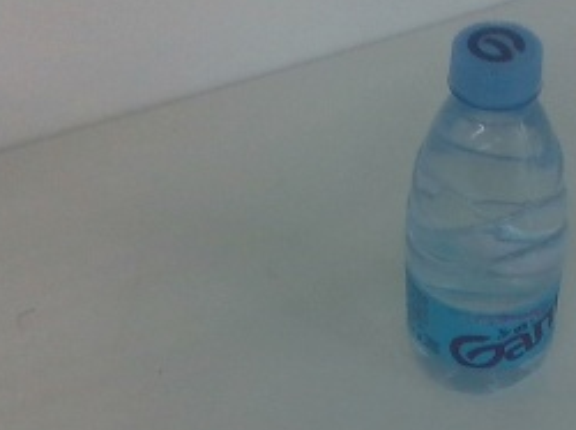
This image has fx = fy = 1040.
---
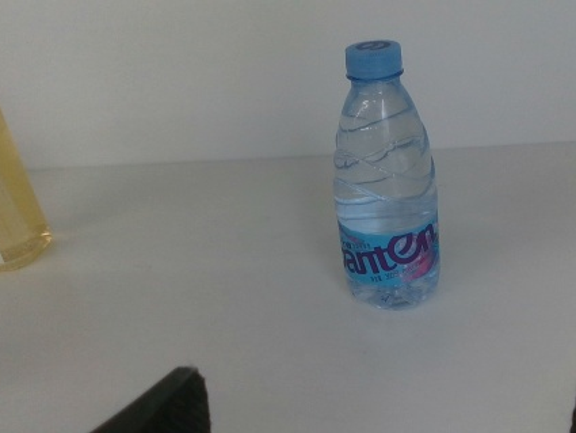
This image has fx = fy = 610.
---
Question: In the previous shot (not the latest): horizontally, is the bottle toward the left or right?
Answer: right

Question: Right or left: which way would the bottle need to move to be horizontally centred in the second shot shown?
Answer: left

